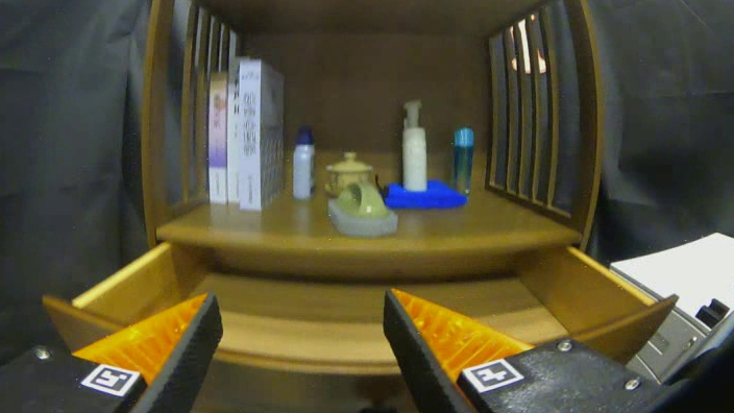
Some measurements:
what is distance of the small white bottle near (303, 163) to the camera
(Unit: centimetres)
54.2 centimetres
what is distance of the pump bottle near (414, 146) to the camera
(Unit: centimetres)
59.0 centimetres
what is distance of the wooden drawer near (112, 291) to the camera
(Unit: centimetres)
24.7 centimetres
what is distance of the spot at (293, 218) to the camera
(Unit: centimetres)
45.5 centimetres
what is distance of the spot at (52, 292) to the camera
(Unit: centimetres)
60.3 centimetres
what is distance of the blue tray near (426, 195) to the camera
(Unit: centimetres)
53.4 centimetres
